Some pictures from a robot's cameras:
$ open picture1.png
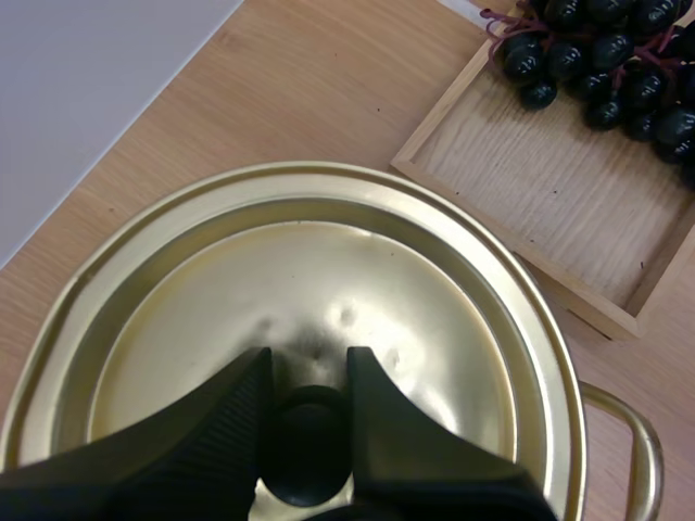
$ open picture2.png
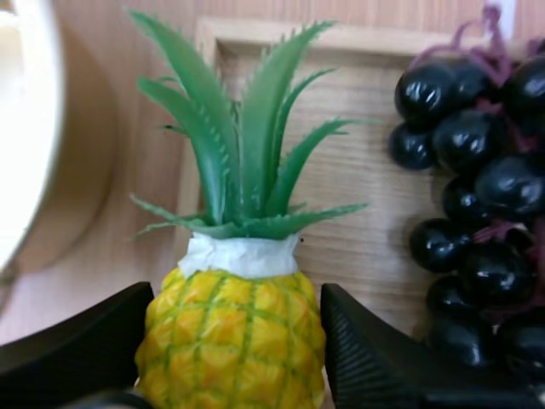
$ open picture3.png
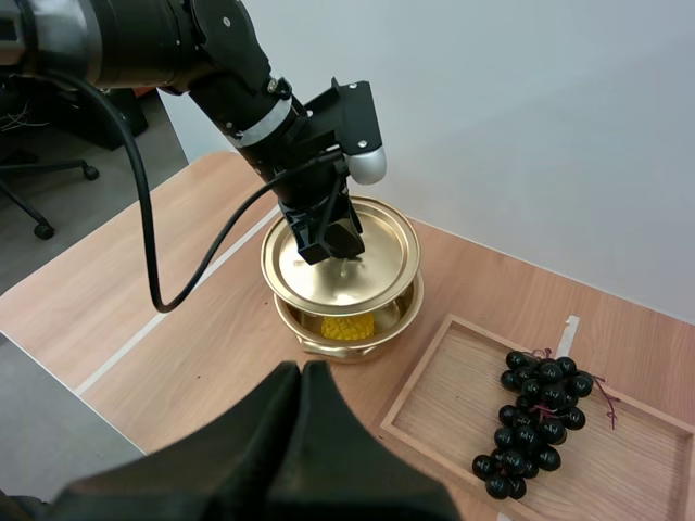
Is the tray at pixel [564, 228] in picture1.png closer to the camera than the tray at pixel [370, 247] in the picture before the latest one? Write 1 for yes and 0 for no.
0

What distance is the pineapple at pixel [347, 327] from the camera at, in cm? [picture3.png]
44.8

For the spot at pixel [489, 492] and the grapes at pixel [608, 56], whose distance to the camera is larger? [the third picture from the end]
grapes at pixel [608, 56]

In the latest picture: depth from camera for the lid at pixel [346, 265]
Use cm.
44.5

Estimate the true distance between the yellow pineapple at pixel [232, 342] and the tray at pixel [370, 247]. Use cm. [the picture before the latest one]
8.1

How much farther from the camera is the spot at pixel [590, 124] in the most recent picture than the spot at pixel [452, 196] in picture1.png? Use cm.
17.8

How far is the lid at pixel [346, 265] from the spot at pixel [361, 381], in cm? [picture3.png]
13.2

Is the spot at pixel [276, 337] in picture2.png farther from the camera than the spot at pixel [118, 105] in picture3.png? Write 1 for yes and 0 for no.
0

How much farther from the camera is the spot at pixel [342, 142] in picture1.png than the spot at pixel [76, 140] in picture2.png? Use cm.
14.8

